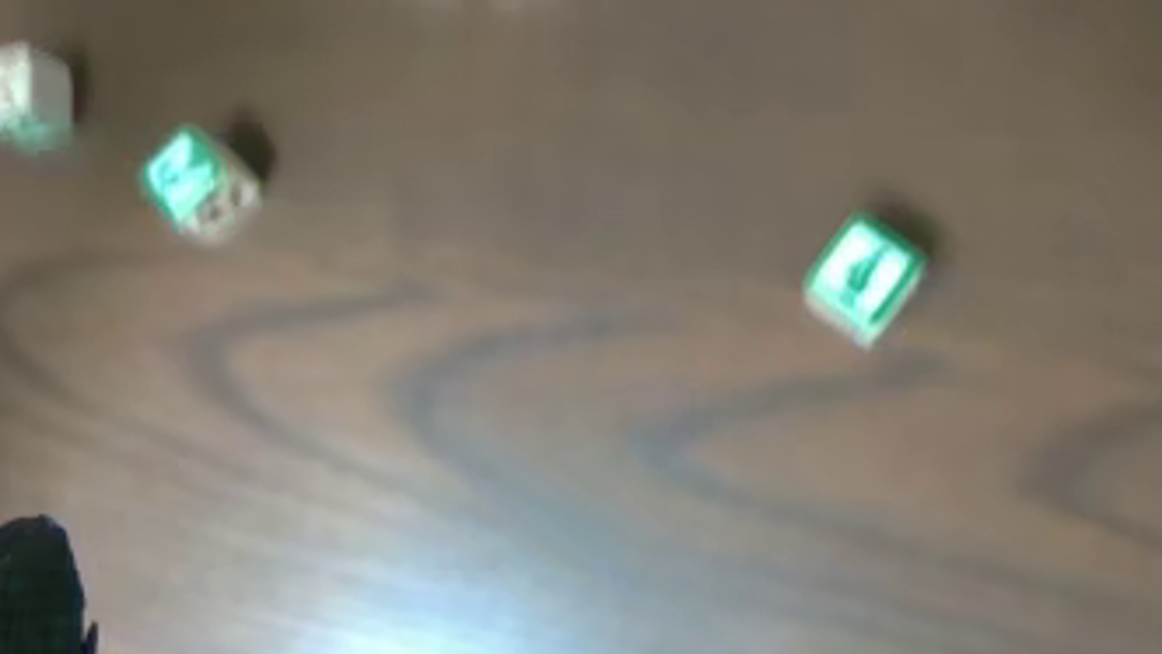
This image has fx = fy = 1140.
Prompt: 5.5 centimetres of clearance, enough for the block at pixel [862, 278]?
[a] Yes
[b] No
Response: [a]

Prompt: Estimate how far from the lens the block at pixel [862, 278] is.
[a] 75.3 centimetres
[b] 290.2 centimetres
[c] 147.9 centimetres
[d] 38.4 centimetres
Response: [d]

